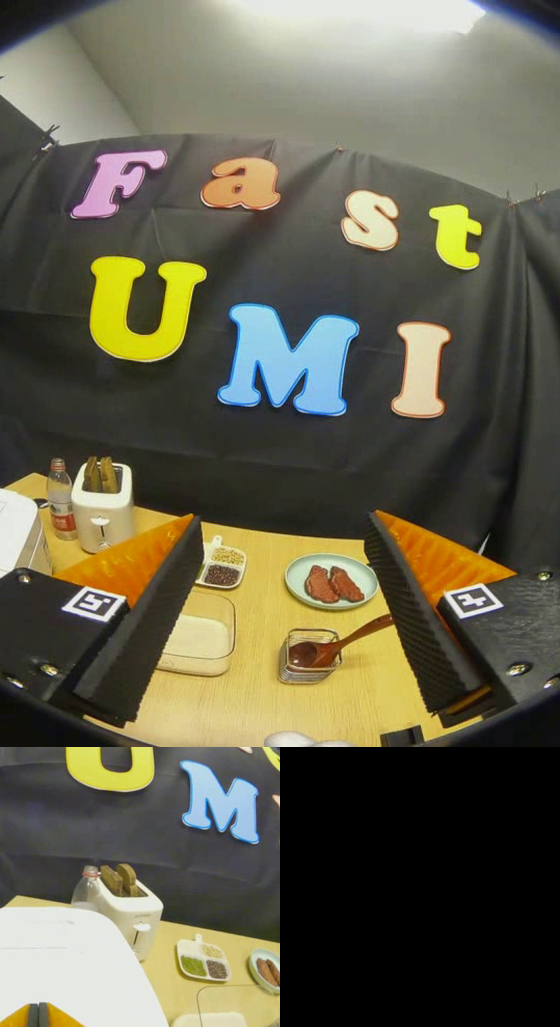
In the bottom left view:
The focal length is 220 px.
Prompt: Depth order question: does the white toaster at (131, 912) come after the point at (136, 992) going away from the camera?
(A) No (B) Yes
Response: (B)

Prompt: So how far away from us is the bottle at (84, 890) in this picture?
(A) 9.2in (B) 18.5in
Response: (B)

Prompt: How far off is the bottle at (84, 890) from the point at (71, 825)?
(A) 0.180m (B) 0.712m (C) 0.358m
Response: (C)

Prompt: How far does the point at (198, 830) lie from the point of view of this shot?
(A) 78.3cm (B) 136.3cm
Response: (A)

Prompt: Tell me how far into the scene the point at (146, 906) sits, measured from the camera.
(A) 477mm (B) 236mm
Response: (A)

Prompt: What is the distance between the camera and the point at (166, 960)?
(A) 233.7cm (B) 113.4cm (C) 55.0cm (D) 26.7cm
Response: (C)

